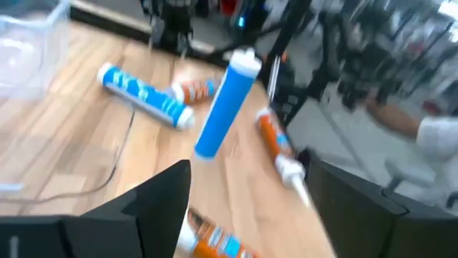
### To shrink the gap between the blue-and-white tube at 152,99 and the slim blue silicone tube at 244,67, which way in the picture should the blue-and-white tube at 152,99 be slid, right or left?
right

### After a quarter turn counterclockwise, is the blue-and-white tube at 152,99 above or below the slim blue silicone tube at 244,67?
below

